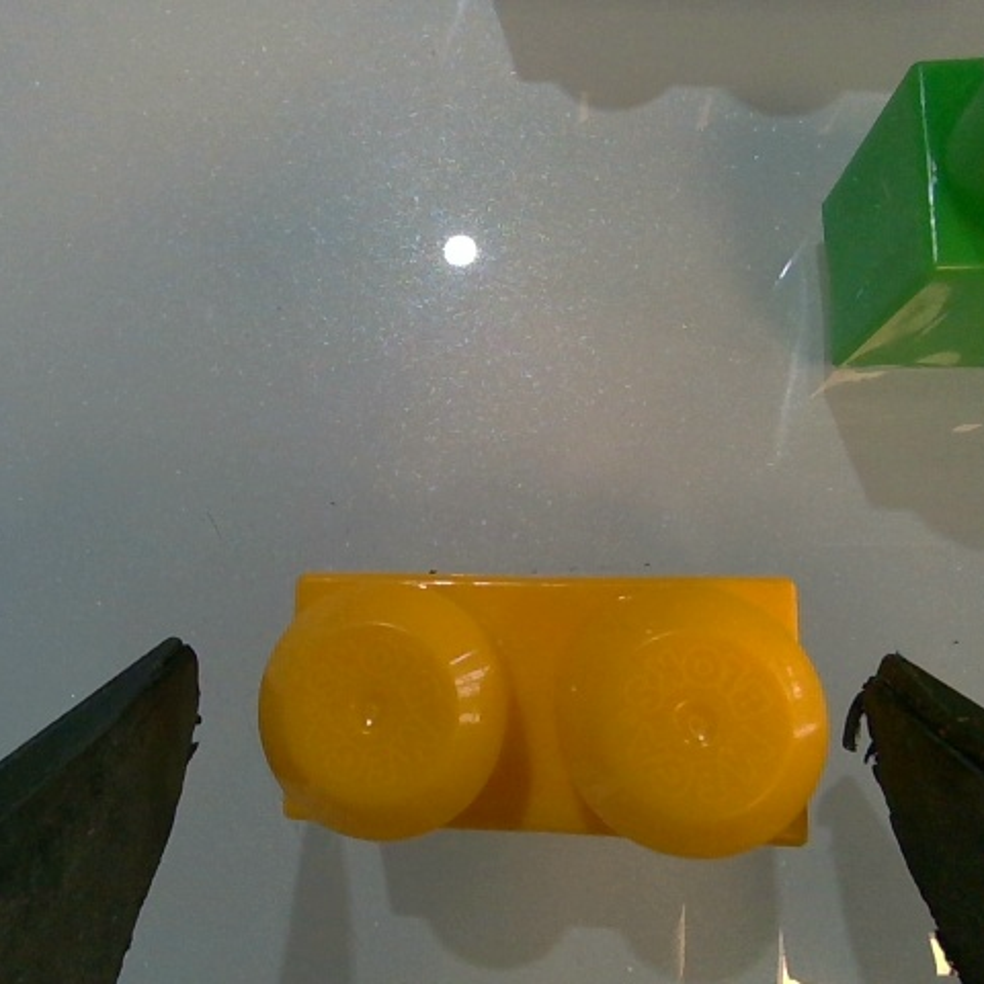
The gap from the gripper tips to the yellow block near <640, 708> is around 28 mm.
